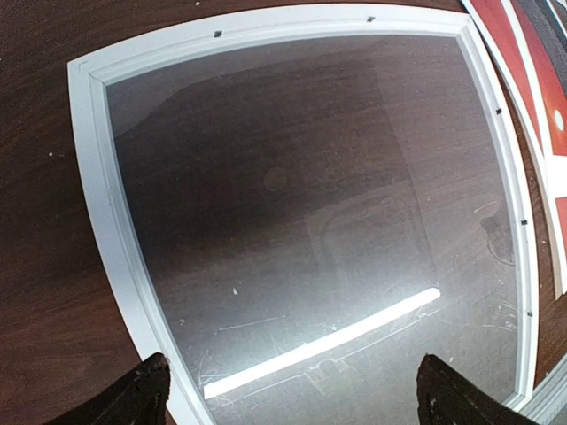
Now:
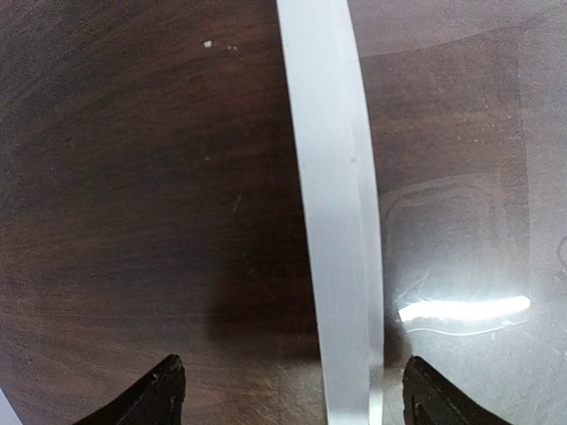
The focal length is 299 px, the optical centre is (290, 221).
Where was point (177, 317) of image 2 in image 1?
[56, 309]
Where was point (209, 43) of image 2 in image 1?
[51, 154]
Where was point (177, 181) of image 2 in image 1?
[45, 230]
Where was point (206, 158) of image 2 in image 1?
[56, 215]
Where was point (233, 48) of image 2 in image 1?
[62, 155]
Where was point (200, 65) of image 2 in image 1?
[48, 166]
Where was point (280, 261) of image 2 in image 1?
[97, 263]
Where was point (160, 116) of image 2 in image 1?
[33, 196]
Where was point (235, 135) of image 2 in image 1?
[67, 201]
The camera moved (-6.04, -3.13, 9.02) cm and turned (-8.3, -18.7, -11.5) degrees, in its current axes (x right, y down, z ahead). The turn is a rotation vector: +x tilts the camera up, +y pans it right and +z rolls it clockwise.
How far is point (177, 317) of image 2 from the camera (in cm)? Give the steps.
Match in image 1: (56, 309)
Lens distortion: too large to triangulate
Depth ≈ 10.7 cm
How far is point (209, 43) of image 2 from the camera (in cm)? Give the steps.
Match in image 1: (51, 154)
Lens distortion: too large to triangulate
Depth ≈ 8.8 cm
